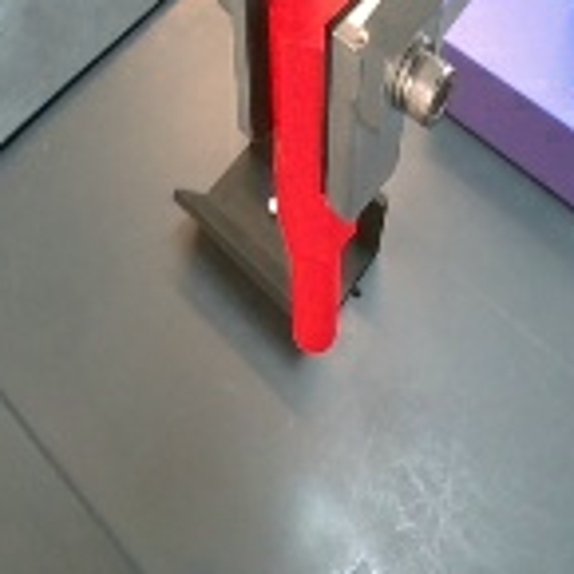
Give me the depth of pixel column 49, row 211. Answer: 45.9 centimetres.
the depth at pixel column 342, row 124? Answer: 12.8 centimetres.
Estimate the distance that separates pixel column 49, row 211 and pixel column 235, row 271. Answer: 14.6 centimetres.
